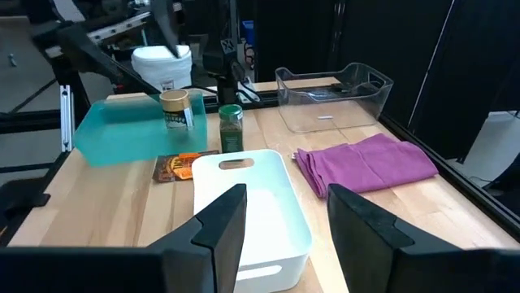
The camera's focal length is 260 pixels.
If someone wants the gripper to touch the green-lidded jar, which way, left or right, should they move it in the camera's view?
[1] right [2] left

2

Suppose the orange packet located at [175, 166] gets bumped leftward in the photo. Does that move it toward the centre?
[1] yes [2] no

2

